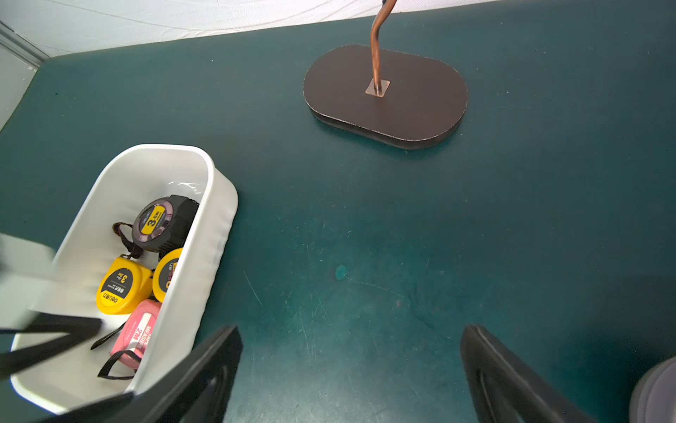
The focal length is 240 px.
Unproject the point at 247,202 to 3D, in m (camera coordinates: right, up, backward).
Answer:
(-0.131, 0.005, -0.319)

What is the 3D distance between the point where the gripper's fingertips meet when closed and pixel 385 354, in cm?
16.0

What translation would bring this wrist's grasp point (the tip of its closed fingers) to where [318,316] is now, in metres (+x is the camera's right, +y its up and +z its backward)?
(-0.028, -0.058, -0.156)

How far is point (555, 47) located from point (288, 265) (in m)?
0.43

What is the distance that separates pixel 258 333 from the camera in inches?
10.10

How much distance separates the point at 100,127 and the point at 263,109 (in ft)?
1.09

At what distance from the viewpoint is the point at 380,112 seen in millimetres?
305

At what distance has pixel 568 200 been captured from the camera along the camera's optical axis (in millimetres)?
245

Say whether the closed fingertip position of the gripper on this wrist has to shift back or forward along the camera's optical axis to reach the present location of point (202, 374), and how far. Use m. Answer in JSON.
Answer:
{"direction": "back", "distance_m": 0.020}

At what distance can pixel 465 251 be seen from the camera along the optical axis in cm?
24.6

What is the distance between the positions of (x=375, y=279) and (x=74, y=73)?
774 millimetres

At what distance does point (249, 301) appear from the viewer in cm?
27.0

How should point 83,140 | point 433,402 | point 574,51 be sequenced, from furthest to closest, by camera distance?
point 83,140, point 574,51, point 433,402

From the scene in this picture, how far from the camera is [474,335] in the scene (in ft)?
0.30

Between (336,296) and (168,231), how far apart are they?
202 millimetres

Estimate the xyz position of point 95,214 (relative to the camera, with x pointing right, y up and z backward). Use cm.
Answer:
(-28.9, -0.9, -27.4)

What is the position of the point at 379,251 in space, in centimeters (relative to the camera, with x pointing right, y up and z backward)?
(3.8, -4.7, -26.2)

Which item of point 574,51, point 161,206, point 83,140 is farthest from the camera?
point 83,140

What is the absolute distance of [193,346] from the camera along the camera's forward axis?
0.872ft

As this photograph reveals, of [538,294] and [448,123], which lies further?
[448,123]

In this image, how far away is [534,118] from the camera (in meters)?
0.28

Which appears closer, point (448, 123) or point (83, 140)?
point (448, 123)

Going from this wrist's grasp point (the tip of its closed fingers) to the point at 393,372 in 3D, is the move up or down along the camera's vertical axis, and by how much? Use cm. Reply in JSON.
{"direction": "down", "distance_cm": 9.3}

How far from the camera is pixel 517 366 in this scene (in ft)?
0.24

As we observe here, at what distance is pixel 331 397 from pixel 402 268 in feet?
0.44

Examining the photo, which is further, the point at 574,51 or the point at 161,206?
the point at 574,51

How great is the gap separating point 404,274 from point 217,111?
1.236 ft
